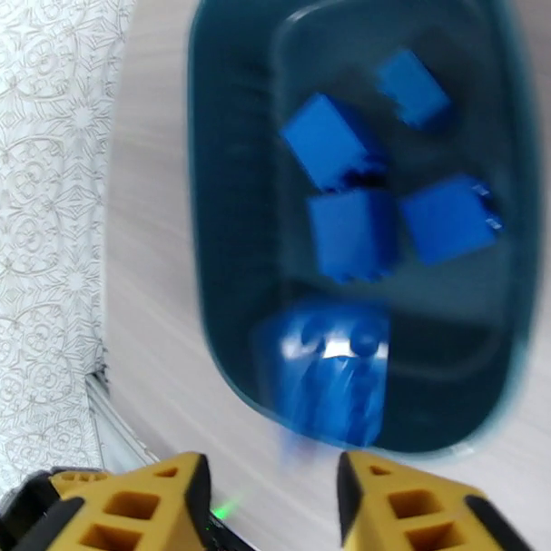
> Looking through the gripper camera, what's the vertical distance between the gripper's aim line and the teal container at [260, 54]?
0.114 meters up
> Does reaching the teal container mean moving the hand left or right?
Left
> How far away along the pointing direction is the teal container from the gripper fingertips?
0.190 meters
